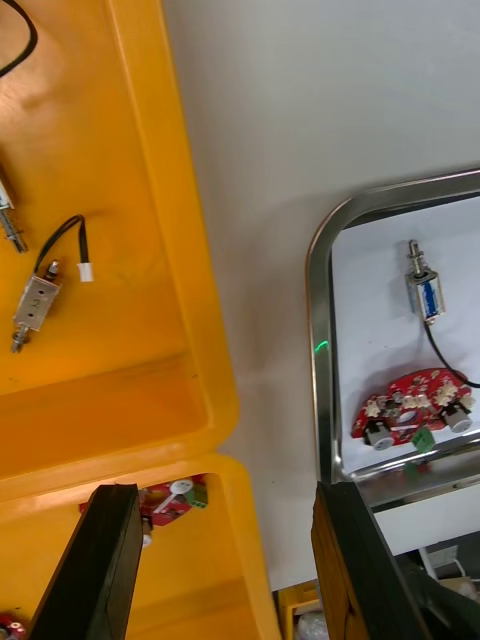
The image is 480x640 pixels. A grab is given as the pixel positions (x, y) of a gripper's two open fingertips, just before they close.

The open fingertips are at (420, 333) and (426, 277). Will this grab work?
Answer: No

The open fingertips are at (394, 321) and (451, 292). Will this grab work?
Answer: Yes

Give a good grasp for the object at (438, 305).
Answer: [[392, 297], [446, 274]]

